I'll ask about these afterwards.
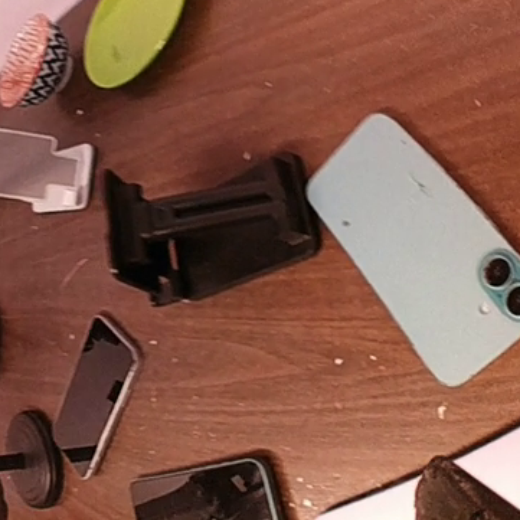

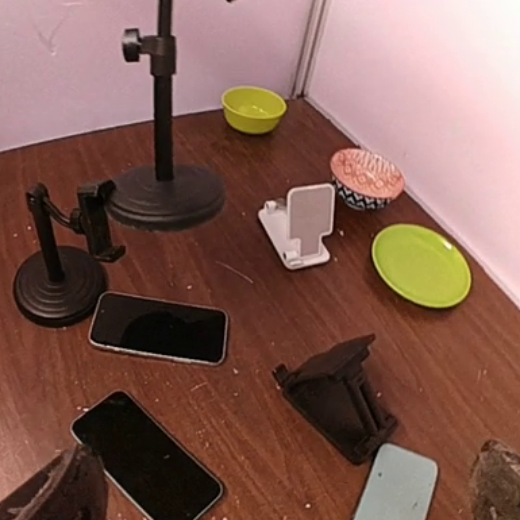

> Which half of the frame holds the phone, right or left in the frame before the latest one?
Right
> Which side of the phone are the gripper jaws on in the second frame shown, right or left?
Right
